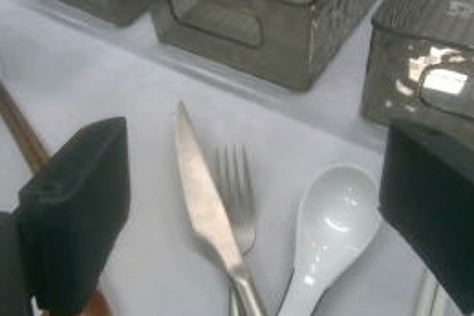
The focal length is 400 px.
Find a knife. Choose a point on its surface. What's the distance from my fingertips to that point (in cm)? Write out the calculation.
Where the fingertips would meet: at (250, 138), depth ≈ 11.2 cm
Knife: at (209, 220), depth ≈ 22.0 cm
Forward = object depth - fingertip depth = 22.0 - 11.2 = 10.8 cm
Right of the fingertips ≈ -1.4 cm
Down from the fingertips ≈ 5.2 cm
Straight-line distance = sqrt(forward^2 + right^2 + down^2) = sqrt(10.8^2 + (-1.4)^2 + 5.2^2) = 12.1 cm
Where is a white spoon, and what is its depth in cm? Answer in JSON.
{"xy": [339, 218], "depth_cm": 21.2}
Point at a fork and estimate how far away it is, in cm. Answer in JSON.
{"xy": [235, 187], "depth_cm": 24.7}
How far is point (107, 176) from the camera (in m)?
0.08
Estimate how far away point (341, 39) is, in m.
0.31
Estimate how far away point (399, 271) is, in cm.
20.2
